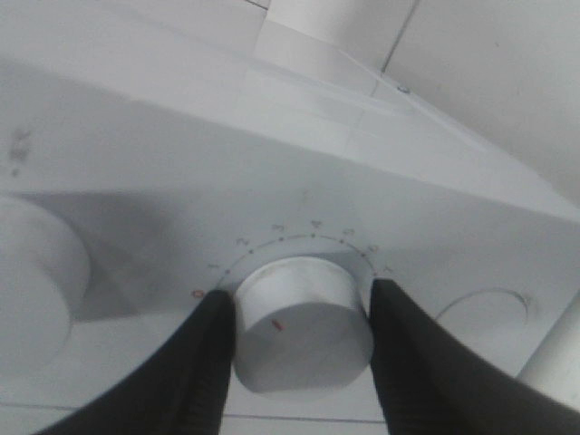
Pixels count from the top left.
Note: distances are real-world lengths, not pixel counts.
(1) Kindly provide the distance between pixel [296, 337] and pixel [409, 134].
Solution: 8.9 cm
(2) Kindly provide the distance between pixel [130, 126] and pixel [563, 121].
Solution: 17.9 cm
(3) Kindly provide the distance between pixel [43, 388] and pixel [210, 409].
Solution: 5.5 cm
